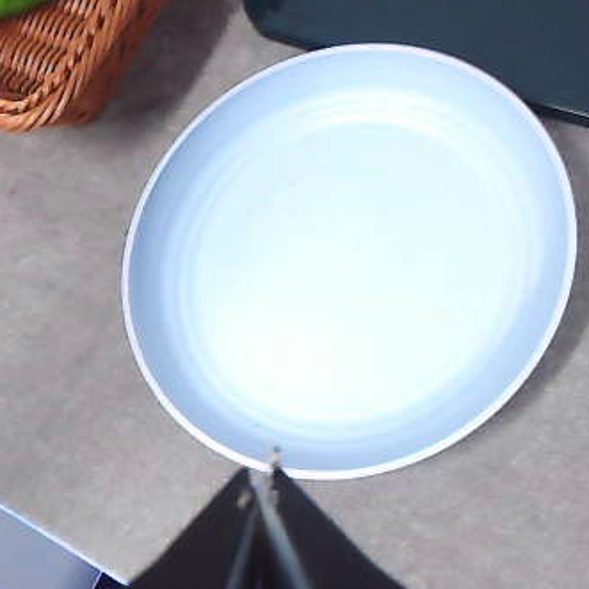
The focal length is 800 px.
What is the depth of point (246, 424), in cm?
36.4
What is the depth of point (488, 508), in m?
0.322
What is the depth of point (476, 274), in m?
0.349
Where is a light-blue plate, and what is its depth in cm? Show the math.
Pixel: (353, 257)
Edges: (123, 262), (575, 262)
Size in the image = 575 - 123 = 452 px
Physical size ≈ 19.8 cm
Depth = focal length * physical size / size in the image = 800 * 19.8 / 452 = 35.0 cm
